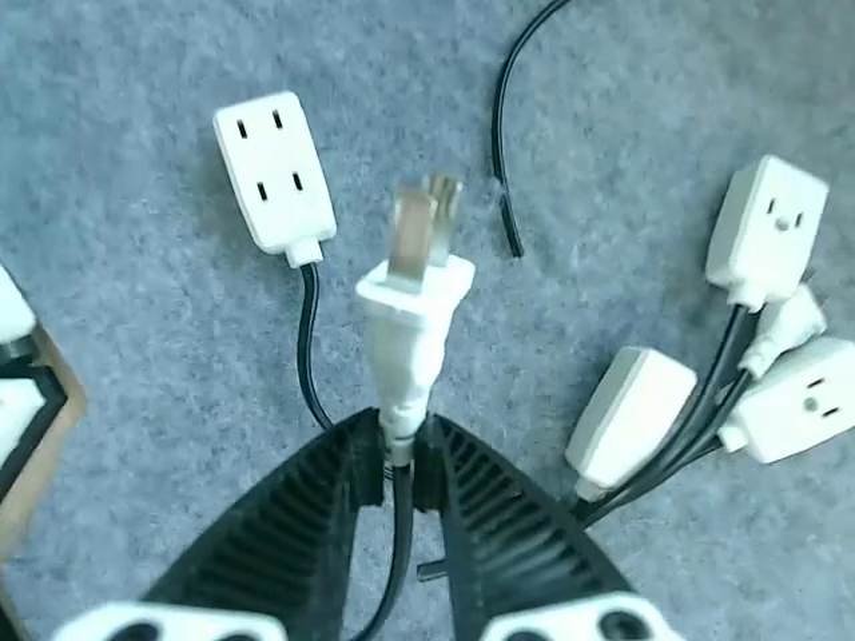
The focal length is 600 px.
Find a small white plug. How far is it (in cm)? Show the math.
Pixel: (791, 321)
Opposite edges: (742, 356), (816, 303)
Apparent size = sqrt((816 - 742)^2 + (356 - 303)^2) = 91 px
Real size: about 3.4 cm
Distance = focal length * real size / apparent size = 600 * 3.4 / 91 = 22.4 cm
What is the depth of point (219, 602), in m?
0.08
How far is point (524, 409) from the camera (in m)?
0.23
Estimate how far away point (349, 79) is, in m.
0.23
